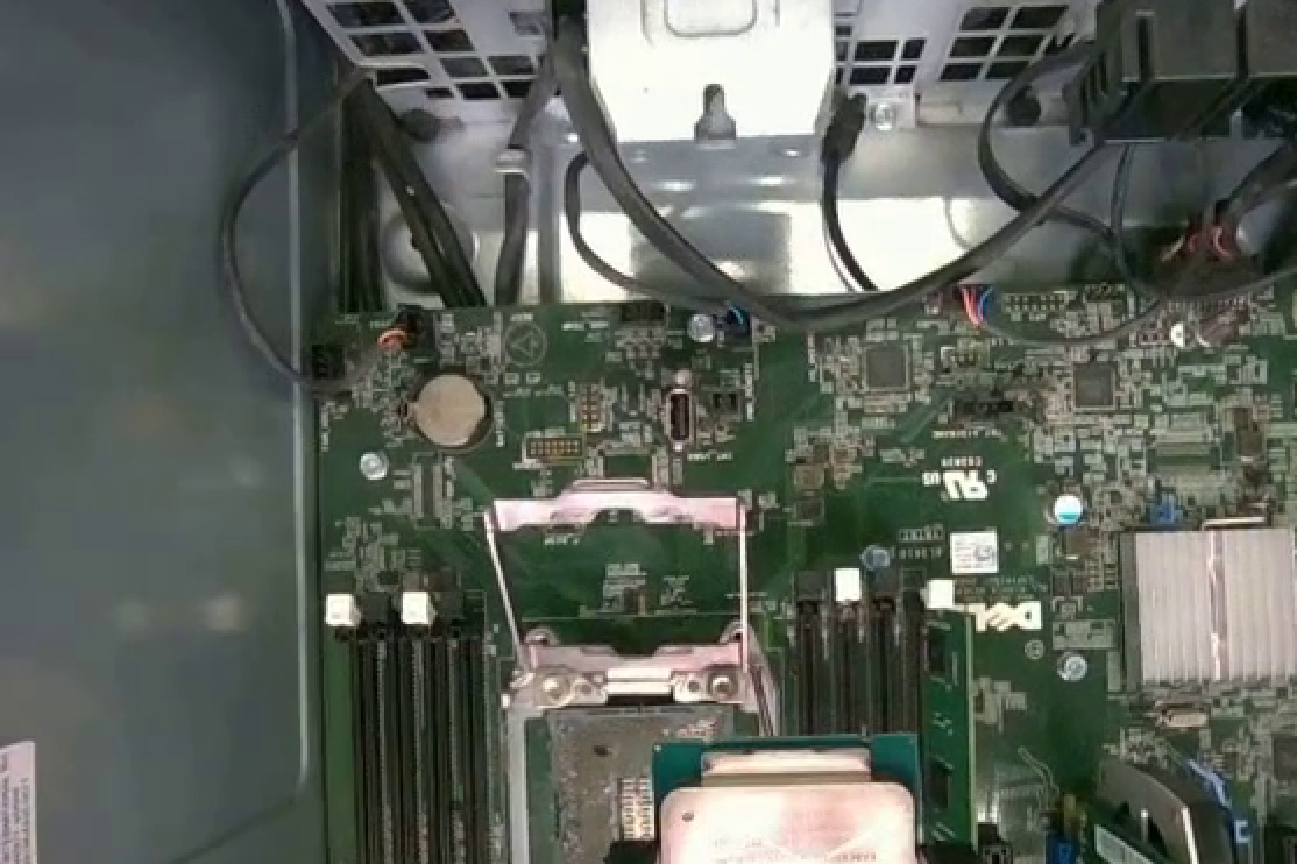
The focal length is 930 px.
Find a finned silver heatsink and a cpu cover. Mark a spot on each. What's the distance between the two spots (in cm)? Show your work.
Finned silver heatsink: pixel (1212, 608), depth: about 24.7 cm
Cpu cover: pixel (560, 511), depth: about 25.8 cm
Offset across the image: about 17.9 cm
Depth offset = 25.8 - 24.7 = 1.1 cm
Straight-line distance = sqrt(offset across the image^2 + depth offset^2) = sqrt(17.9^2 + 1.1^2) = 17.9 cm
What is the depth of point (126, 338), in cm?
18.5
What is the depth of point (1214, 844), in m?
0.189
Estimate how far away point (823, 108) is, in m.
0.184
